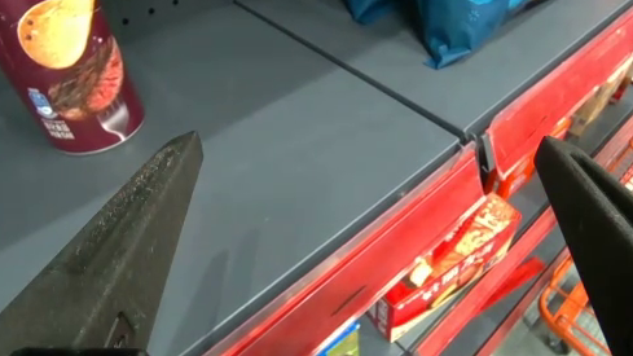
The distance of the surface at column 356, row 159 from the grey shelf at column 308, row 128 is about 4.2 cm.
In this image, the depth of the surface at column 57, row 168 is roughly 26.2 cm.
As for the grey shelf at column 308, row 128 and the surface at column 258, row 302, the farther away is the grey shelf at column 308, row 128.
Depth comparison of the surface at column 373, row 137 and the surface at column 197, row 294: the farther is the surface at column 373, row 137.
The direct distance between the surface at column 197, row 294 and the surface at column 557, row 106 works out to 28.5 cm.
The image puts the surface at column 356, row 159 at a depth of 25.3 cm.
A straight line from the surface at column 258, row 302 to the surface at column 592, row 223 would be 14.6 cm long.
